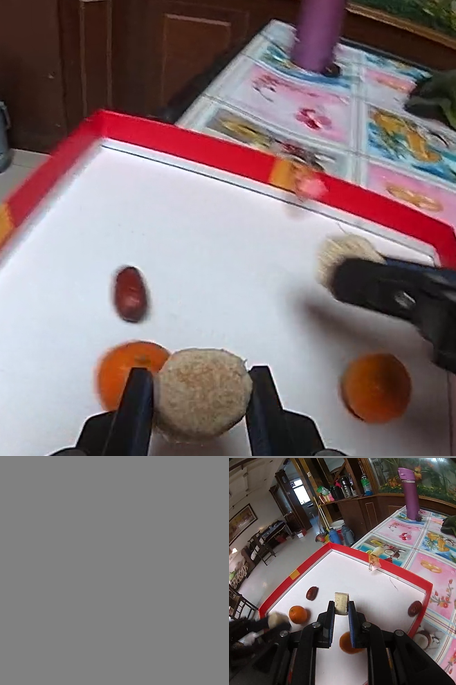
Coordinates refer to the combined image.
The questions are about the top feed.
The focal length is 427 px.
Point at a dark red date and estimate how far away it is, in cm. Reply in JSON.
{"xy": [132, 292], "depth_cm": 19.1}
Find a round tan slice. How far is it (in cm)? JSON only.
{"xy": [201, 400], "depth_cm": 10.3}
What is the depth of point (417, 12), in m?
1.033
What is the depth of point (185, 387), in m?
0.104
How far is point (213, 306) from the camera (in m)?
0.212
